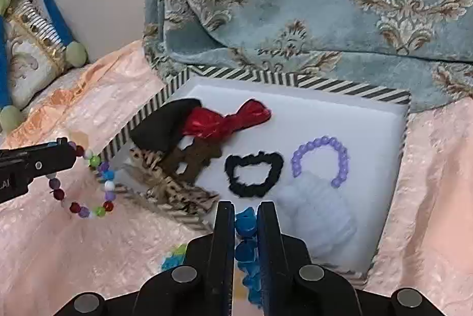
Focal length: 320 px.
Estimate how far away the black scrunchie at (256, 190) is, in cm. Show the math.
True size ≈ 5.6 cm
Edge pixels: (228, 178), (281, 171)
Size in pixels = sqrt((281 - 228)^2 + (178 - 171)^2) = 53 px
Depth = focal length * true size / size in pixels = 320 * 5.6 / 53 = 33.8 cm
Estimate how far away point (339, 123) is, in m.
0.358
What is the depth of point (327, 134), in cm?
34.8
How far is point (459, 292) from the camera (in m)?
0.179
